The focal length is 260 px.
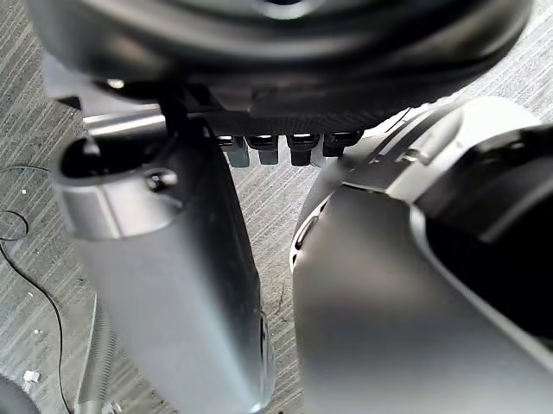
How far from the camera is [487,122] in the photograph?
0.364ft

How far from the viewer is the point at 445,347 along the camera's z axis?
40mm

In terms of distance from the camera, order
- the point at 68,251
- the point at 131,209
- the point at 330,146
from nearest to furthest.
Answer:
the point at 131,209, the point at 330,146, the point at 68,251

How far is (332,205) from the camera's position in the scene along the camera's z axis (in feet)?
0.32

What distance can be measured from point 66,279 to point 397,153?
2.967 feet

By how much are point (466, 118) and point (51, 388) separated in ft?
3.82

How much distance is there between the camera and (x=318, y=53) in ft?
0.14

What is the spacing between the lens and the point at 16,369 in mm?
769

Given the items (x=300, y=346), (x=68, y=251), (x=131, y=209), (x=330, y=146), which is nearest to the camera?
(x=131, y=209)

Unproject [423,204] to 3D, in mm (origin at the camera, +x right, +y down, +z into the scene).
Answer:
(34, -1, 62)

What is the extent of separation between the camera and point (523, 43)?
0.55 metres

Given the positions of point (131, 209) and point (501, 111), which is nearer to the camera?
point (131, 209)

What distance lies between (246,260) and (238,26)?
5.1 cm

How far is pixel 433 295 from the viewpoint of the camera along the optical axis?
0.151 feet

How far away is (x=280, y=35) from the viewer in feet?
0.14

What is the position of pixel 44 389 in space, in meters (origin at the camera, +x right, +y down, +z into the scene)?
(-0.716, 0.544, 0.774)

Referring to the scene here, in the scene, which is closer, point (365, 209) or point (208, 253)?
point (208, 253)

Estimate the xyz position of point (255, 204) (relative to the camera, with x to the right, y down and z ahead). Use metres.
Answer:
(-0.065, -0.013, 0.650)

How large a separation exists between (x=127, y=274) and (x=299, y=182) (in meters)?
0.60

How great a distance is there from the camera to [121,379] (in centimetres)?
73.9

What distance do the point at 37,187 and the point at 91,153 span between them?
34.05 inches

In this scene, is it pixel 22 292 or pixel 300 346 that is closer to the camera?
pixel 300 346
